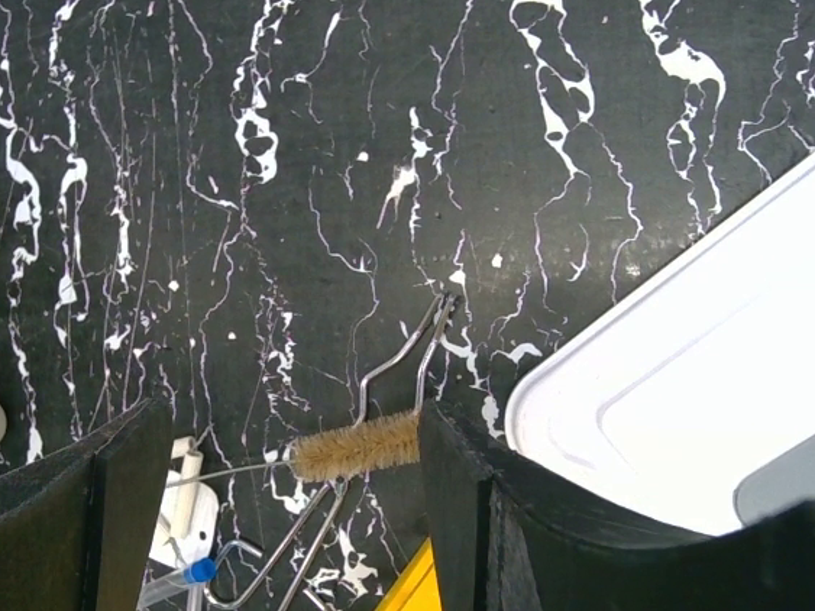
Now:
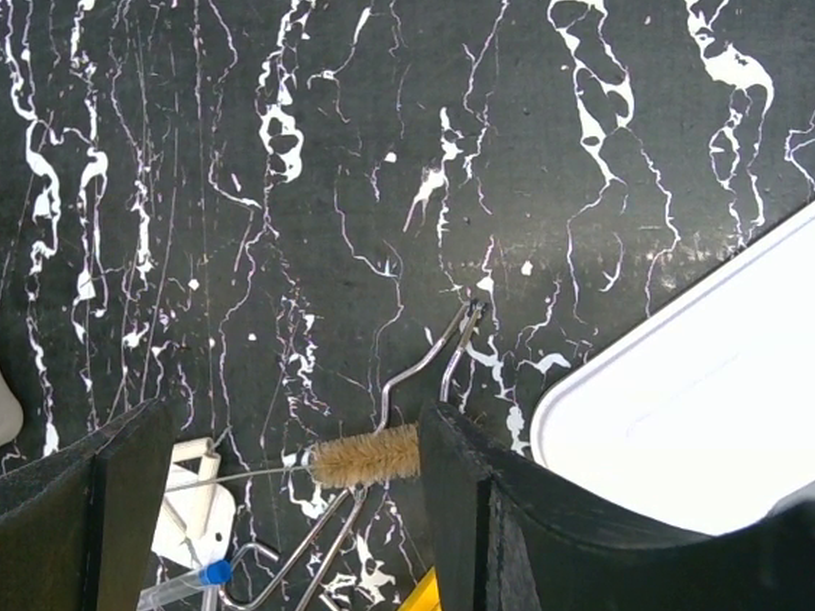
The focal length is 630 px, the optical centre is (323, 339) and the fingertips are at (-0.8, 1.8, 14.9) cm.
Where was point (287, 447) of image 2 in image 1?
[268, 444]
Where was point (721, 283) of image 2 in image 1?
[682, 269]
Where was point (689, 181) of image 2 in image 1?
[649, 172]
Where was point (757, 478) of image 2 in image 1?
[719, 457]
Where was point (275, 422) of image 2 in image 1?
[256, 418]
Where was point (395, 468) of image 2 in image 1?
[374, 459]
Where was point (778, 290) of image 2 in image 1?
[736, 274]
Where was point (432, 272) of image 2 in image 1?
[405, 267]
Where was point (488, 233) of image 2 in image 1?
[459, 228]
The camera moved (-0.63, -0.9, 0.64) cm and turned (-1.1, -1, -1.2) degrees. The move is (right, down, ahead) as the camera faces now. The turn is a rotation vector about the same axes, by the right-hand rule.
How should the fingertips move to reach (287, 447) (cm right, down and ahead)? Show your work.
Match in image 1: (268, 444)
Lens distortion: small
Corrected for the turn = (268, 444) rotated by (1.1, 1, 1.2) degrees = (277, 430)
Shift in y = 430 − 447 = -17 px
Pixels from centre = 430 − 339 = 91 px
Depth = (focal length × move down − pixels from centre × move ahead) ÷ shift = (630 × (-0.9) − 91 × 0.64) ÷ (-17) = (-567 − 58.24) ÷ (-17) = -625.24 ÷ (-17) = 36.8 cm
Right of the camera = (x − centre x) × depth ÷ focal length = (287 − 323) × 36.8 ÷ 630 = -2.1 cm
Down from the camera = (y − centre y) × depth ÷ focal length = (447 − 339) × 36.8 ÷ 630 = 6.3 cm
Offset = (right, down, depth) − fingertips = (-2.1, 6.3, 36.8) − (-0.8, 1.8, 14.9) = (-1.3, 4.5, 21.9) cm
Between the fingers? no
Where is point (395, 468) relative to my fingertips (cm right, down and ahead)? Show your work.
Match in image 1: (374, 459)
Lens distortion: small
Corrected for the turn = (374, 459) rotated by (1.1, 1, 1.2) degrees = (382, 448)
Shift in y = 448 − 468 = -20 px
Pixels from centre = 448 − 339 = 109 px
Depth = (focal length × move down − pixels from centre × move ahead) ÷ shift = (630 × (-0.9) − 109 × 0.64) ÷ (-20) = (-567 − 69.76) ÷ (-20) = -636.76 ÷ (-20) = 31.8 cm
Right of the camera = (x − centre x) × depth ÷ focal length = (395 − 323) × 31.8 ÷ 630 = 3.6 cm
Down from the camera = (y − centre y) × depth ÷ focal length = (468 − 339) × 31.8 ÷ 630 = 6.5 cm
Offset = (right, down, depth) − fingertips = (3.6, 6.5, 31.8) − (-0.8, 1.8, 14.9) = (4.4, 4.7, 16.9) cm
Between the fingers? no
